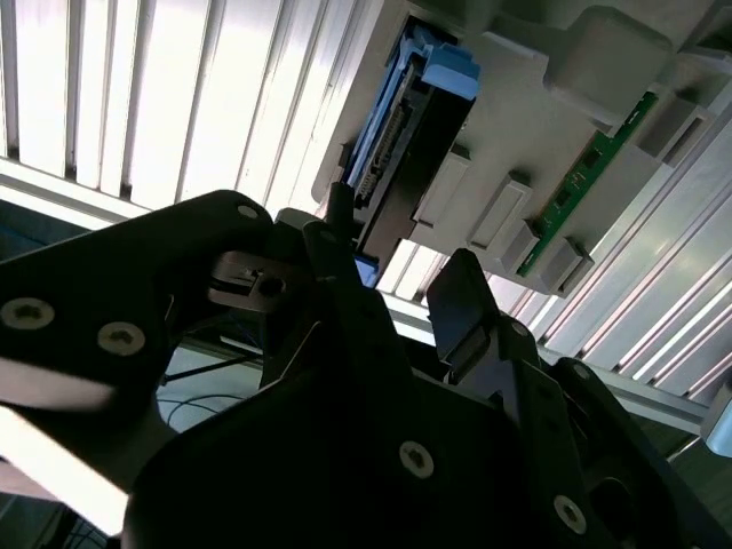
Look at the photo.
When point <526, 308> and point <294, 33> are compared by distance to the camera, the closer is point <294, 33>.
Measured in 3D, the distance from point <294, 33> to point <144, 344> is 257 mm.
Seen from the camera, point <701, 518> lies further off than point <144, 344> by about 23 mm.
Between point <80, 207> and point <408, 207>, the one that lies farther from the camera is point <80, 207>.
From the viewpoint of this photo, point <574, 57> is 143 mm away.
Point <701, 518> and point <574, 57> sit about 129 mm from each other.
